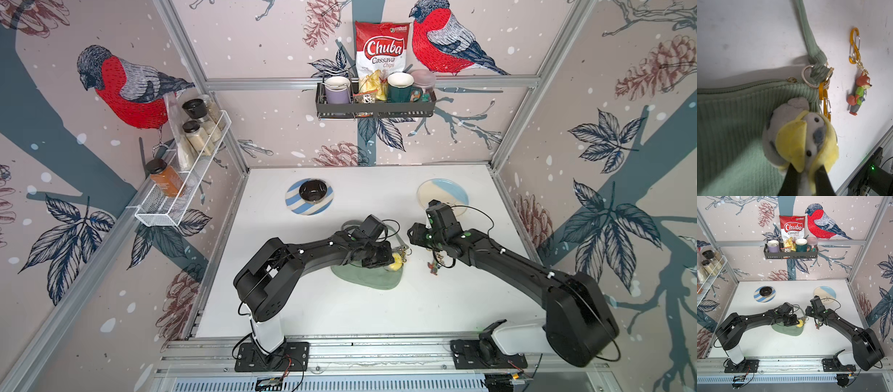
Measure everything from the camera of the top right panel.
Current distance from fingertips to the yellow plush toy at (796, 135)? 0.032 meters
